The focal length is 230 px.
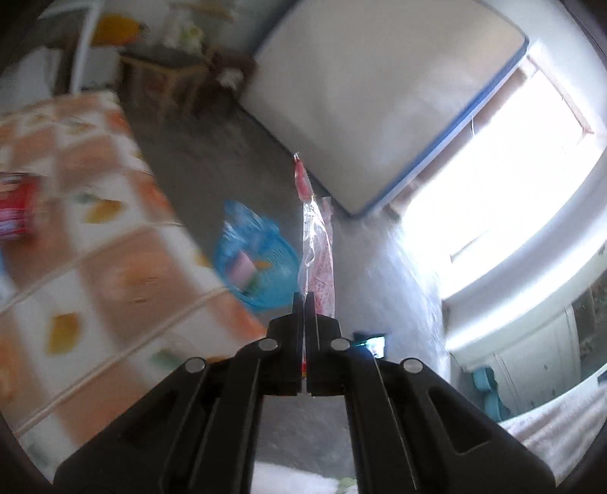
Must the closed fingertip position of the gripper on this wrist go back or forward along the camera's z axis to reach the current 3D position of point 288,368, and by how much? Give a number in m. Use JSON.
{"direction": "back", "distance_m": 0.060}

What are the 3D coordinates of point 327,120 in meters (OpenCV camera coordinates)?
(0.141, -0.756, 1.315)

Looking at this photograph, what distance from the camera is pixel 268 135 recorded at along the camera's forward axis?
60.96 inches

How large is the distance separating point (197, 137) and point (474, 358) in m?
2.21

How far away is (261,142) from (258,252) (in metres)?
1.05

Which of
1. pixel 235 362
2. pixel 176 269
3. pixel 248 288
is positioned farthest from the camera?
pixel 248 288

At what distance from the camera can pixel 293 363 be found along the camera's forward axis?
0.07m

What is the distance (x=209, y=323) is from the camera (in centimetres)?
19.5

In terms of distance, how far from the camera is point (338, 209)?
56.60 inches

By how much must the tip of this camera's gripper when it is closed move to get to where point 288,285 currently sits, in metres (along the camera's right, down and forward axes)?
(-0.046, 0.090, 0.528)

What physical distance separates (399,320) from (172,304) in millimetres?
1200

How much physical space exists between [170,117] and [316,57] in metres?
1.01

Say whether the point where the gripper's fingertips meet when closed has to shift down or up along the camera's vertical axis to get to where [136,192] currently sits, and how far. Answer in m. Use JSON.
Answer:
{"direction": "up", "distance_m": 0.094}

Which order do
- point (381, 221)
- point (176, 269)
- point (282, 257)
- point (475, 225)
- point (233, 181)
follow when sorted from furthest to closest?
point (475, 225) > point (381, 221) > point (233, 181) > point (282, 257) > point (176, 269)

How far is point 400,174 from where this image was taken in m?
1.22

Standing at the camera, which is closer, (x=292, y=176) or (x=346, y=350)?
(x=346, y=350)

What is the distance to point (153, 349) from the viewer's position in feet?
0.49

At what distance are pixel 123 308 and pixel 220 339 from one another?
0.10 m

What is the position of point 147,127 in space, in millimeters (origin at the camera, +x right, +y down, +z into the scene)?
(-858, -620, 939)

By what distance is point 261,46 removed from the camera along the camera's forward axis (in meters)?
1.34

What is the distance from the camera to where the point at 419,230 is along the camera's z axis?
2093 millimetres

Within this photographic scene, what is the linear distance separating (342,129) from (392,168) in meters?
0.39

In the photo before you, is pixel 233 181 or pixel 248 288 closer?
pixel 248 288

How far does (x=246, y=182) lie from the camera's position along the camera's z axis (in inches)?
44.22

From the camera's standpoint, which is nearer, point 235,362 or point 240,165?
point 235,362

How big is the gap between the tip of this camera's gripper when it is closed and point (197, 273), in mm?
145

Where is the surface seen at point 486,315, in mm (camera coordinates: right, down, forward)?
(1176, 477, 1110)
